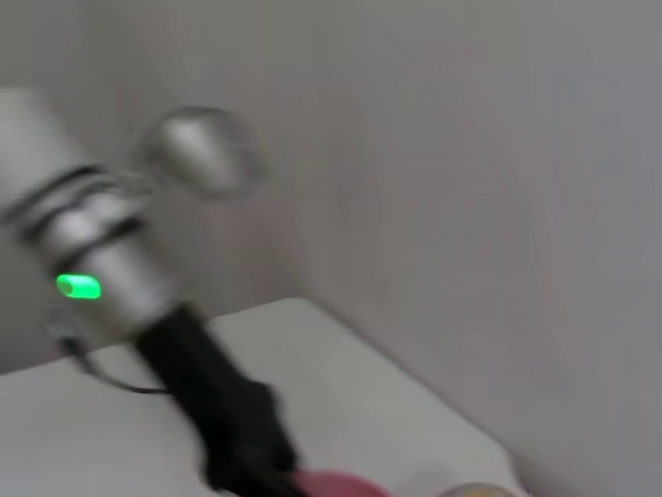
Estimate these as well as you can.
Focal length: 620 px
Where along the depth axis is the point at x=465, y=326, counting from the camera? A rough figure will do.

Depth: 57 centimetres.

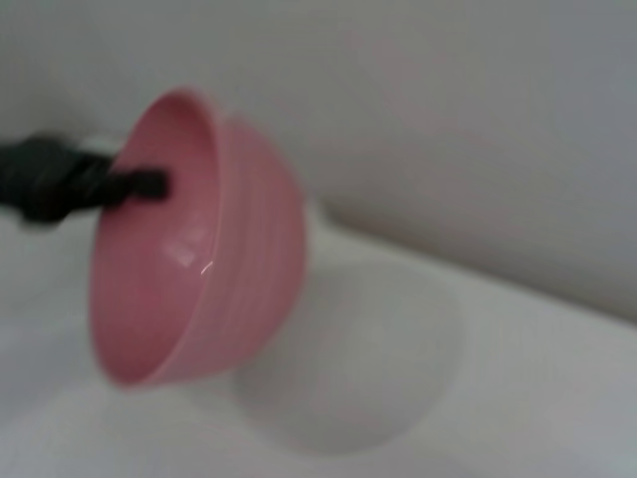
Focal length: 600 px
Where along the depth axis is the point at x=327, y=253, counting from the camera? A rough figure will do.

Depth: 50 centimetres.

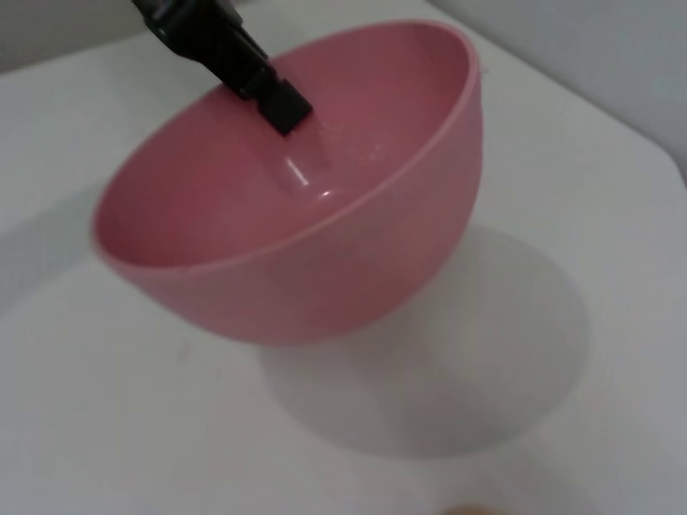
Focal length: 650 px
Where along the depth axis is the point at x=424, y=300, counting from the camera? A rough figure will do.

Depth: 35 centimetres.

